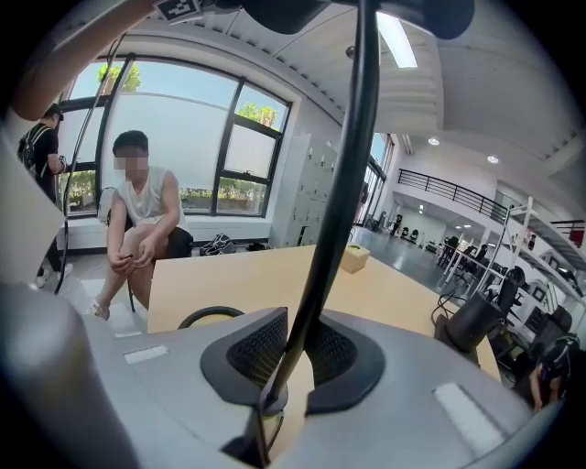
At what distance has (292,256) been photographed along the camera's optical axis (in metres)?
0.564

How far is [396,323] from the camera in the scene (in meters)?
0.300

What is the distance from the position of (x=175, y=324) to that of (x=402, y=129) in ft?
10.441

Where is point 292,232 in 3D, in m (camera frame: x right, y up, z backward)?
(-0.010, 0.097, -2.177)

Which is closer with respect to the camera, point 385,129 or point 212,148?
point 212,148

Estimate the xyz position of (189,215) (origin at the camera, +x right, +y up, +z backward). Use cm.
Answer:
(-155.4, 33.9, -176.7)

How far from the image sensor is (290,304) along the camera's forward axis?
31.6 centimetres

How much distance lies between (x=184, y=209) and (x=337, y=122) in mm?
3244

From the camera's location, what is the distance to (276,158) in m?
2.196

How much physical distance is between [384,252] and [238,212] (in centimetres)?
333.5

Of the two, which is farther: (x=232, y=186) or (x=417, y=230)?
(x=417, y=230)

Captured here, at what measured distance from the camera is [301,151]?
1778 millimetres

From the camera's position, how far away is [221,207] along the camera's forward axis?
2060 mm

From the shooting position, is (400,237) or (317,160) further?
(400,237)

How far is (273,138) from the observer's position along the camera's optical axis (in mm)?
2033

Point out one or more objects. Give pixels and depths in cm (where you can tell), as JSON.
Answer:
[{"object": "cable", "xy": [434, 314]}, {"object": "tabletop", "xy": [239, 275], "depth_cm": 37.0}, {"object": "lamp stem", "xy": [344, 183]}]

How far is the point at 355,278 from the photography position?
0.502 metres

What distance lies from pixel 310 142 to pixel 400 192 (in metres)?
5.588
